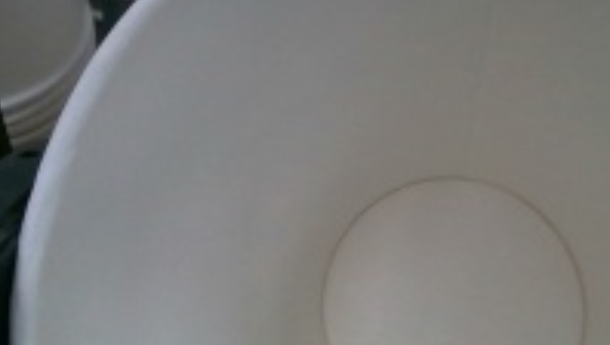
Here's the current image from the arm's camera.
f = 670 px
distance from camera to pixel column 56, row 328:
6.4 centimeters
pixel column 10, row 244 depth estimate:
6.6 centimeters
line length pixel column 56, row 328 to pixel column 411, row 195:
6.3 centimeters
